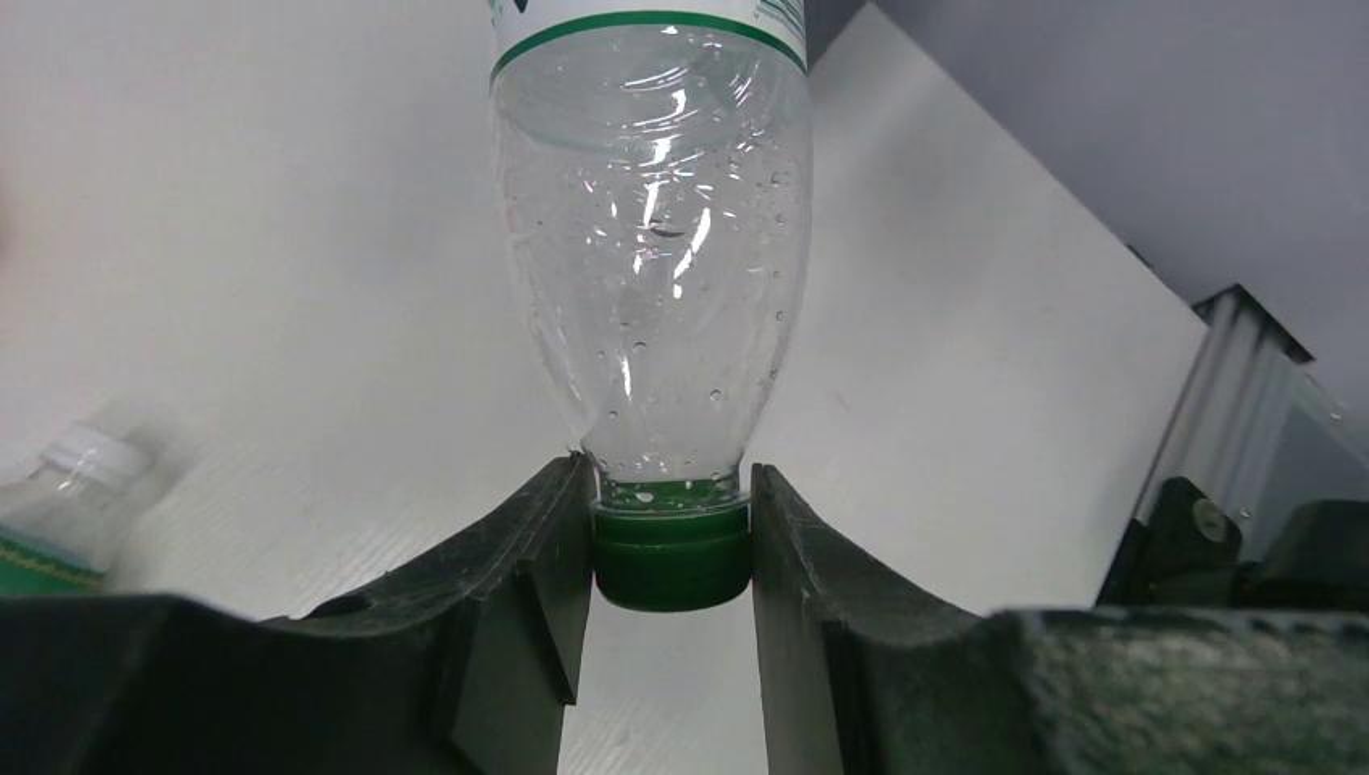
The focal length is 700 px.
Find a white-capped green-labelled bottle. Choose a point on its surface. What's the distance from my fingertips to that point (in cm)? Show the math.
Where the fingertips would meet: at (671, 473), depth: about 14.9 cm
White-capped green-labelled bottle: at (653, 121), depth: about 12.4 cm
Forward = object depth - fingertip depth = 12.4 - 14.9 = -2.5 cm
Right of the fingertips: about -0.2 cm
Down from the fingertips: about -6.5 cm
Total distance = sqrt(forward^2 + right^2 + down^2) = sqrt((-2.5)^2 + (-0.2)^2 + (-6.5)^2) = 7.0 cm
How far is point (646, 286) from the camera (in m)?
0.13
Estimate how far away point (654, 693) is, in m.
0.34
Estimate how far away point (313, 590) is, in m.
0.31
